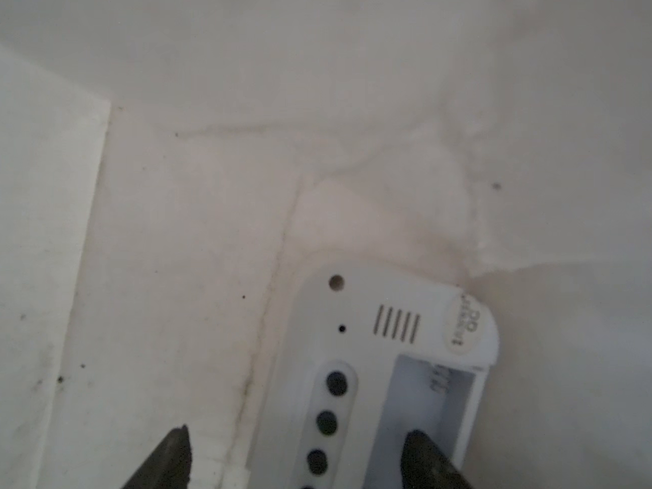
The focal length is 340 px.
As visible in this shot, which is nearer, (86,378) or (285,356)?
(285,356)

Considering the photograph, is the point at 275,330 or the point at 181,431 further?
the point at 275,330

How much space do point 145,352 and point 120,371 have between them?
0.012 m

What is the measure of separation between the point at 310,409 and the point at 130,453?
8.0 centimetres

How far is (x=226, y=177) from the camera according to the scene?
4.89 inches

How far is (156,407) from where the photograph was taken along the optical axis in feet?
0.405

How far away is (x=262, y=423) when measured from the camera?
96 mm

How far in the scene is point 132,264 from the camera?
0.118 m

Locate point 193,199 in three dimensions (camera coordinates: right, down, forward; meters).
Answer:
(-0.049, -0.015, 0.121)

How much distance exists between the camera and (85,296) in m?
0.117

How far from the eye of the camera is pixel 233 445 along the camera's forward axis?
0.426 ft

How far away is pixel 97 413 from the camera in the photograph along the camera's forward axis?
0.120 meters

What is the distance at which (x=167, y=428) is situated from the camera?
124 mm

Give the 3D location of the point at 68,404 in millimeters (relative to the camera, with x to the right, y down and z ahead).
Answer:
(-98, 57, 119)

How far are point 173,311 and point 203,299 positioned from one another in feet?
0.039

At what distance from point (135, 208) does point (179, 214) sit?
0.62 inches

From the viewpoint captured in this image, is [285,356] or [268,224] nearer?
[285,356]
